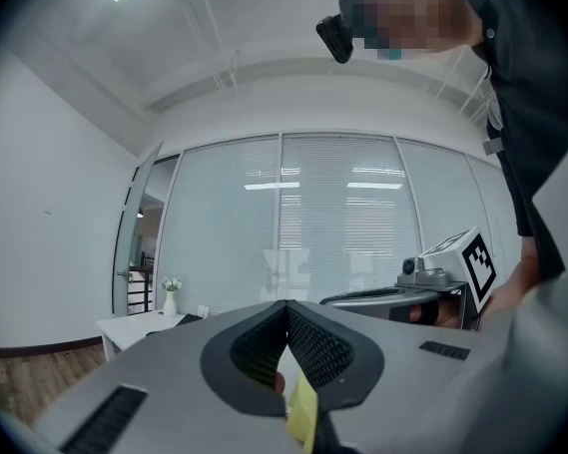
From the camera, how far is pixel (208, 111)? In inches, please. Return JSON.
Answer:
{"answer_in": 61.0}
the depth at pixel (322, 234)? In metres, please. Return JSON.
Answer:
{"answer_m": 1.017}
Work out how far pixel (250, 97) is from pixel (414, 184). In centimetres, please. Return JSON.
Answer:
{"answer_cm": 200.4}
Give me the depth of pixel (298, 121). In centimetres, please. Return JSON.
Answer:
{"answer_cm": 128.7}
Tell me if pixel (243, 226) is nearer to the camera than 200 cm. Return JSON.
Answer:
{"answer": true}
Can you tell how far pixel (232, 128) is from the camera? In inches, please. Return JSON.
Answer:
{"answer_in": 54.7}
